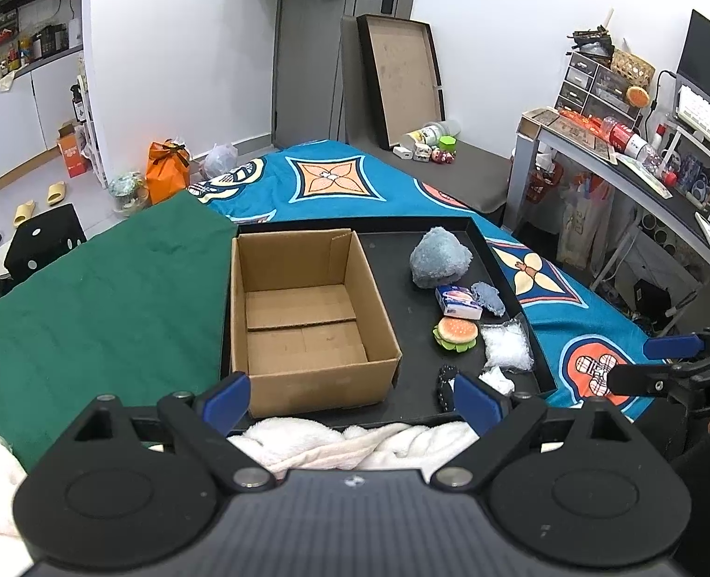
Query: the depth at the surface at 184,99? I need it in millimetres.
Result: It's 1295 millimetres away.
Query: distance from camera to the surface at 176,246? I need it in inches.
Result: 21 inches, roughly.
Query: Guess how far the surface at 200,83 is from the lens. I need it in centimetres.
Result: It's about 130 centimetres away.
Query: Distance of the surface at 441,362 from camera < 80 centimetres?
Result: yes
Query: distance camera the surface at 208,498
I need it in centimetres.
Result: 5 centimetres.
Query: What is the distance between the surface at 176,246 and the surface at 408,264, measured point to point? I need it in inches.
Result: Around 15 inches, point to point.
